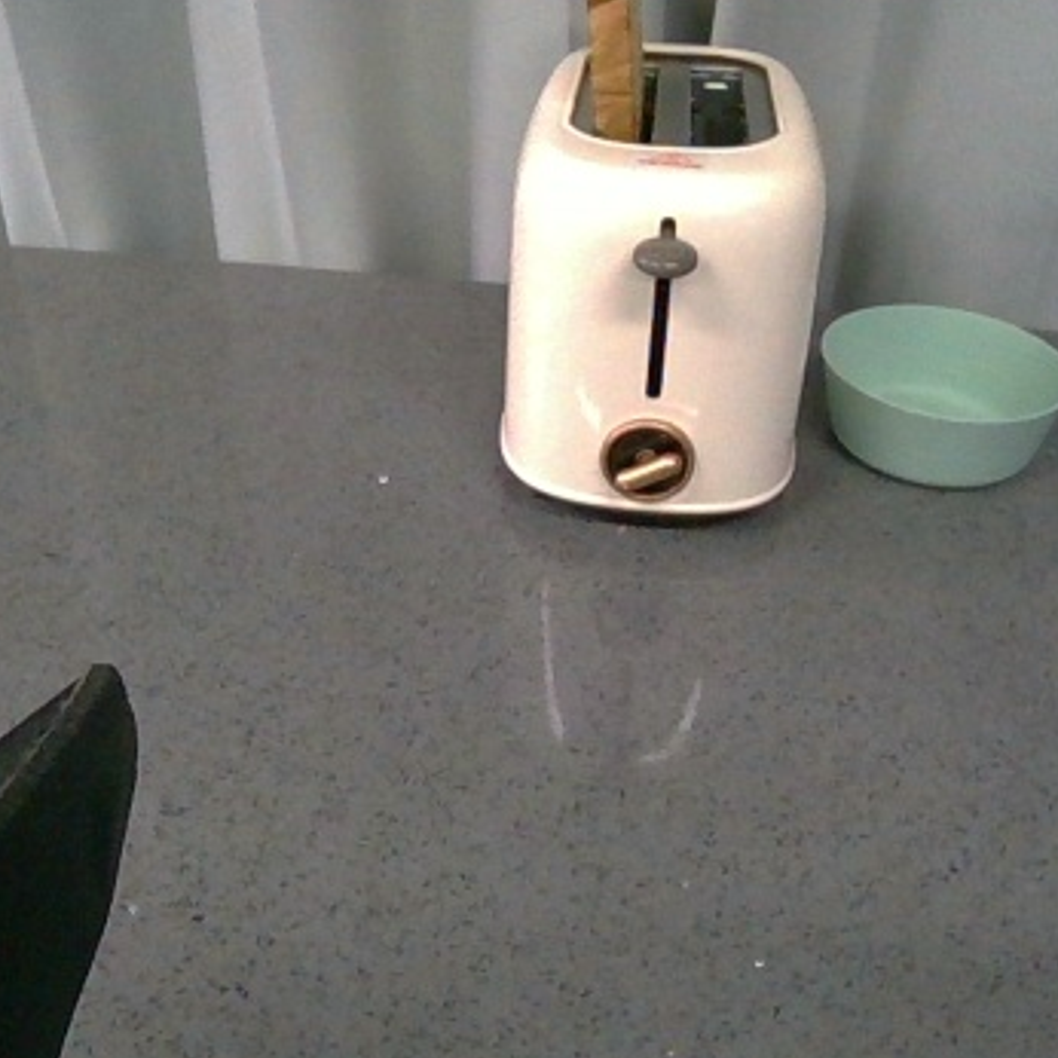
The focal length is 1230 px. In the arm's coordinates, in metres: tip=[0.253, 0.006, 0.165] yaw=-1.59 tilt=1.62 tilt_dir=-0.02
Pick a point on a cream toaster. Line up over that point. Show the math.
Cream toaster: pixel (662, 279)
Going straight down, the gripper lands: below the picture
Offset right in the picture ≈ 0.057 m
Offset up in the picture ≈ 0.367 m
Picture right, in the arm's axes = (cos(yaw), sin(yaw)) = (cos(-1.59), sin(-1.59)) = (-0.019, -1.000)
Picture up, in the arm's axes = (-sin(yaw), cos(yaw)) = (1.000, -0.019)
Move = offset right × picture right + offset up × picture up = 0.057 × (-0.019, -1.000) + 0.367 × (1.000, -0.019) = (0.366, -0.064) m
Goal = tip + move = (0.253, 0.006) + (0.366, -0.064) = (0.619, -0.058) m
Distance to move = √(0.366² + (-0.064)²) = 0.372 m
Lined up to begin with (within 0.02 m)? 0.372 ≥ 0.02, so no
